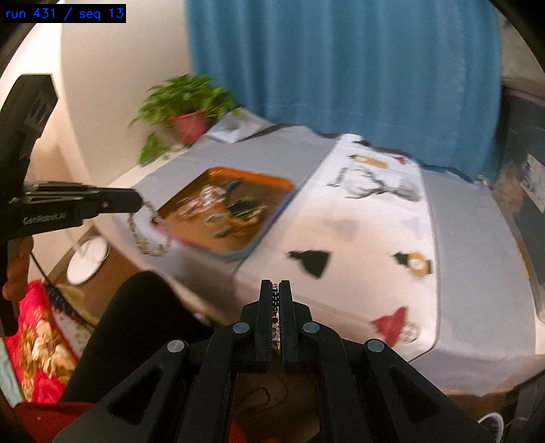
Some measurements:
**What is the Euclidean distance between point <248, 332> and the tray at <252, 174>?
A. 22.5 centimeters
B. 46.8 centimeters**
B

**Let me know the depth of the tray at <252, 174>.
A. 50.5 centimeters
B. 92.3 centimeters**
A

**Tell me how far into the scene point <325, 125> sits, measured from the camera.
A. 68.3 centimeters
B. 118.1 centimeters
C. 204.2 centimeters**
A

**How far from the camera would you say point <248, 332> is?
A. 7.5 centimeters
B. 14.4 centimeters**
A

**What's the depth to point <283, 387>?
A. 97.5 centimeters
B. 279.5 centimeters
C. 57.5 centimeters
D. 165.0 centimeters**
C

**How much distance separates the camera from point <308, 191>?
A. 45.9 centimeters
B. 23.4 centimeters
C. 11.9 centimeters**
A

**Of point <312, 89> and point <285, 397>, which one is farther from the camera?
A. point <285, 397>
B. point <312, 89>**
B

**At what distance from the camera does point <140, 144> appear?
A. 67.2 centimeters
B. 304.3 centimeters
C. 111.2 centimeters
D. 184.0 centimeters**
A

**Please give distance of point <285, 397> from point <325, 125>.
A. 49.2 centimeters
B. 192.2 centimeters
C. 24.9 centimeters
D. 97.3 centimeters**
D

